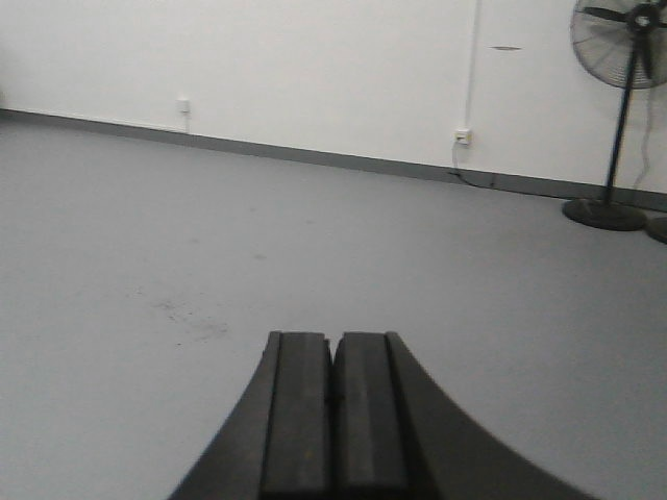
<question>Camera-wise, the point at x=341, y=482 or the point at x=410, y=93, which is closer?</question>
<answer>the point at x=341, y=482</answer>
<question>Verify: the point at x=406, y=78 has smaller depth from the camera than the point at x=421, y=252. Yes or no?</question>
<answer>no</answer>
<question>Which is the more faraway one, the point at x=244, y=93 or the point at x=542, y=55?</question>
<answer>the point at x=244, y=93</answer>
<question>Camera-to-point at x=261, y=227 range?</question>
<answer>251cm</answer>
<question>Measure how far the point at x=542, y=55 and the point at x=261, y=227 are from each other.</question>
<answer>174cm</answer>
